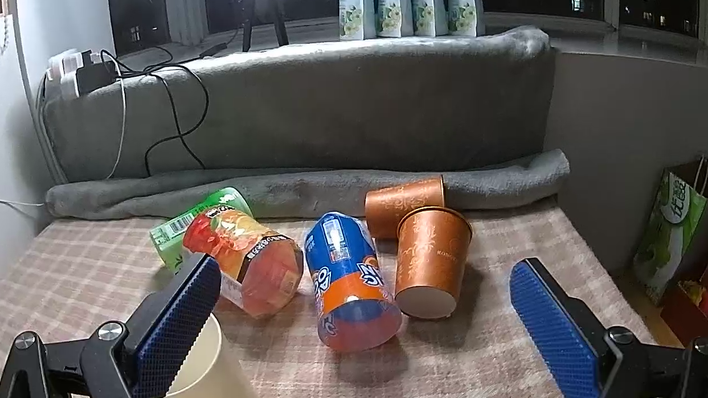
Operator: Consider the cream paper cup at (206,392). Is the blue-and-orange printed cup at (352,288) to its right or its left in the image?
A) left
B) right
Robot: B
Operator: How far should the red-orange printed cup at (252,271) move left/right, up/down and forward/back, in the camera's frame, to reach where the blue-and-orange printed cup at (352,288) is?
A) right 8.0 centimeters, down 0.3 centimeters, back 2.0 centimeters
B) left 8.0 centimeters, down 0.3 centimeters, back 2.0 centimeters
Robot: A
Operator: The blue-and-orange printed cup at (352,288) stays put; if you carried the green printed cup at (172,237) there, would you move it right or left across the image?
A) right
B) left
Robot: A
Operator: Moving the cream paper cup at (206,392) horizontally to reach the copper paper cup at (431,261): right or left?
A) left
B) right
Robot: B
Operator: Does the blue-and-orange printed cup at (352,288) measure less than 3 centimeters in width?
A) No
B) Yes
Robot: A
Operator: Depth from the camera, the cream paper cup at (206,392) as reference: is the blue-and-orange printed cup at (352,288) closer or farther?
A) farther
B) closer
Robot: A
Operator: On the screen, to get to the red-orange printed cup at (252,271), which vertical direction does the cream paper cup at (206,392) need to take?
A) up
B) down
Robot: A
